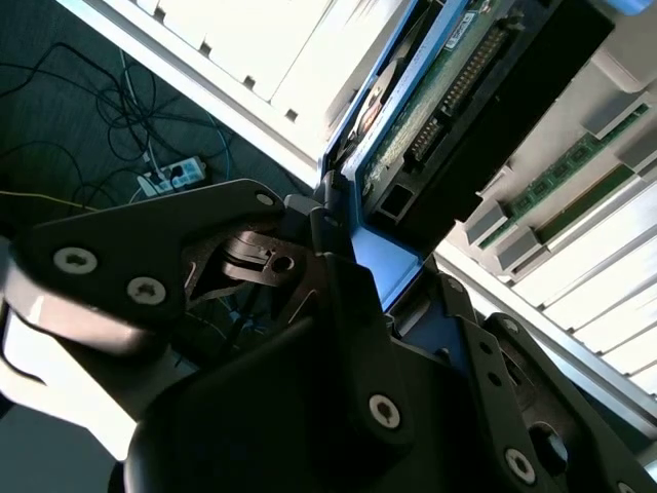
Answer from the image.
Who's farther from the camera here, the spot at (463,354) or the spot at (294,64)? the spot at (294,64)
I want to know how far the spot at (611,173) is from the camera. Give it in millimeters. around 290mm
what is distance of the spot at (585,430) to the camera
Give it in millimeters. around 92mm
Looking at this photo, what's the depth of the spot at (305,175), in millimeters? around 341mm
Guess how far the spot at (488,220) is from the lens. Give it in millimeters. around 312mm
